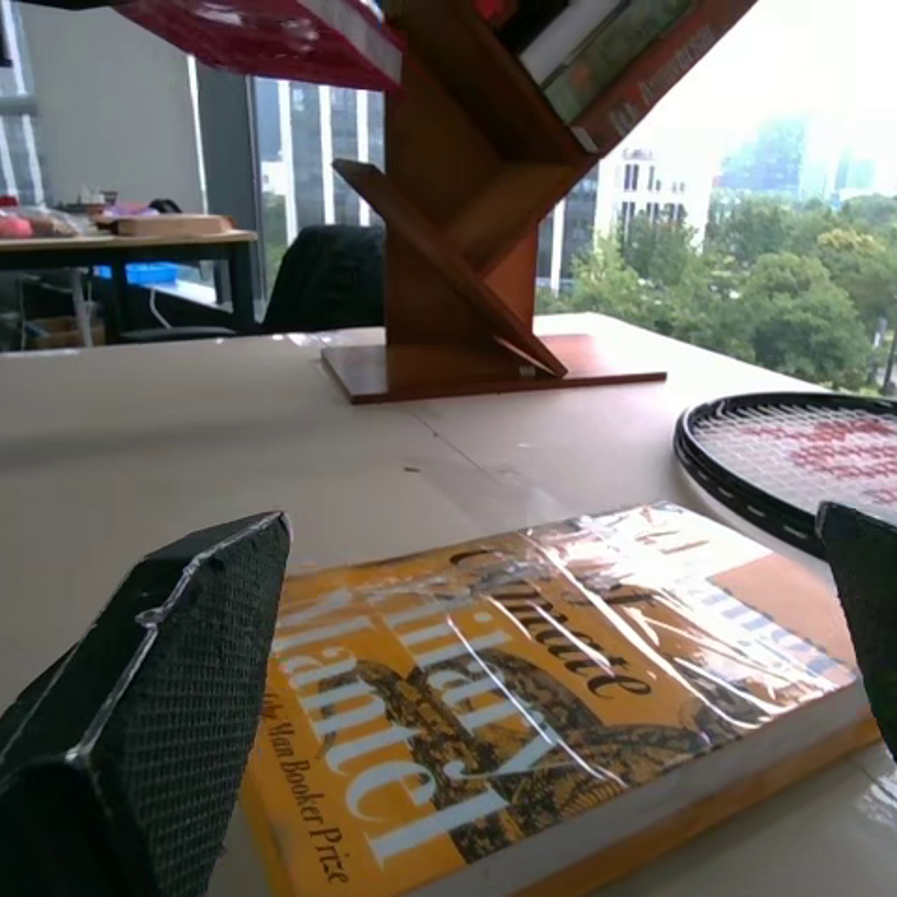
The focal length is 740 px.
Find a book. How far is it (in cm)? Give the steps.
Location: (640, 85)
Opposite edges: (645, 49), (677, 83)
Span in pixels = √((677 - 645)² + (83 - 49)²) = 47 px
Actual span ≈ 3.3 cm
Distance from the camera = focal length × actual span / span in pixels = 740 × 3.3 / 47 = 52.0 cm
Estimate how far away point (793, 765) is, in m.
0.216
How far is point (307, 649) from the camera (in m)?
0.238
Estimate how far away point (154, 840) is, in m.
0.061
